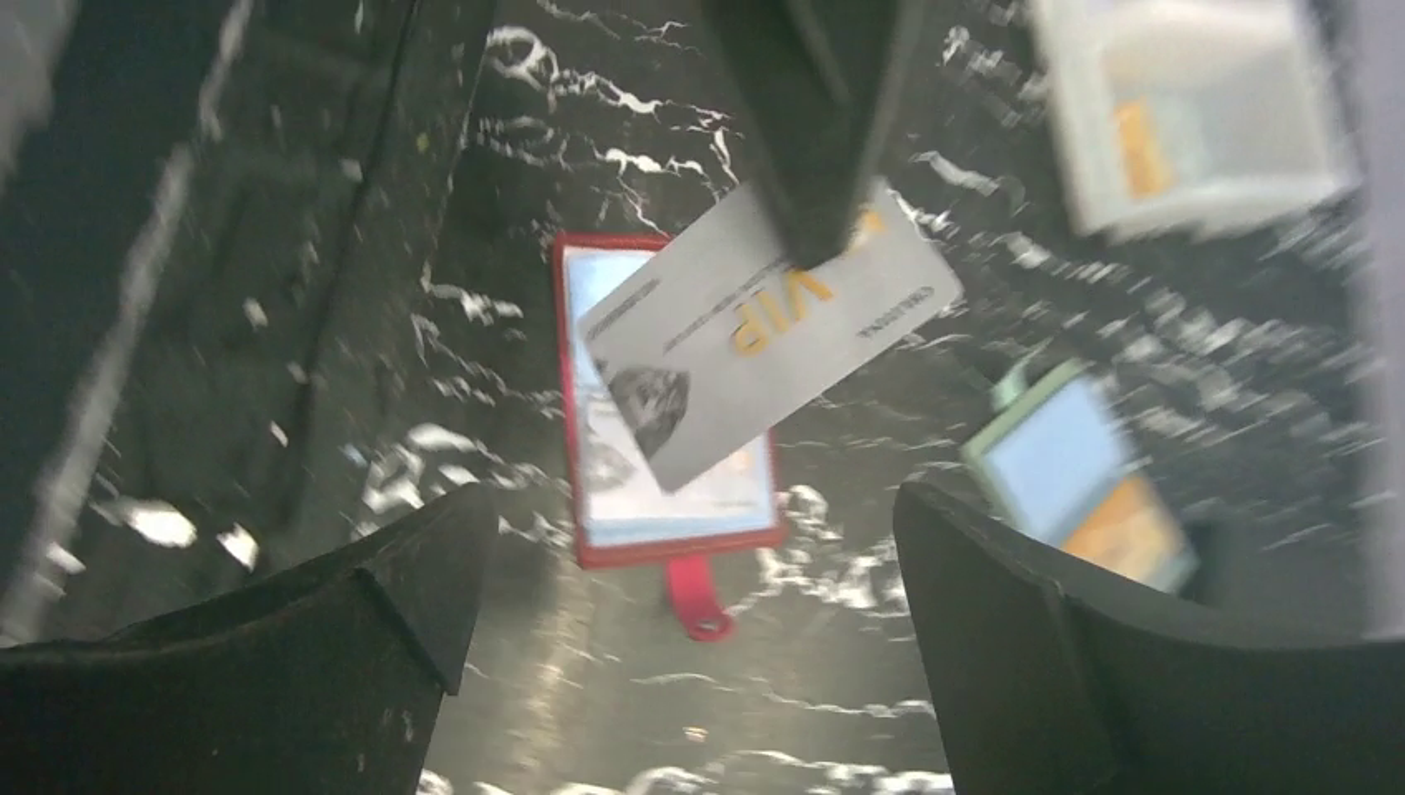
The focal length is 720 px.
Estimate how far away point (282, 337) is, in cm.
30.3
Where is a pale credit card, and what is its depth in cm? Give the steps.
Location: (724, 335)
Edge pixels: (615, 402), (901, 208)
Size in the image = √((901 − 615)² + (402 − 208)²) = 346 px
Actual size ≈ 8.3 cm
Depth = focal length × actual size ÷ size in the image = 720 × 8.3 ÷ 346 = 17.3 cm
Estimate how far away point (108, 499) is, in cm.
27.2
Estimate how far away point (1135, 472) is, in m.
0.455
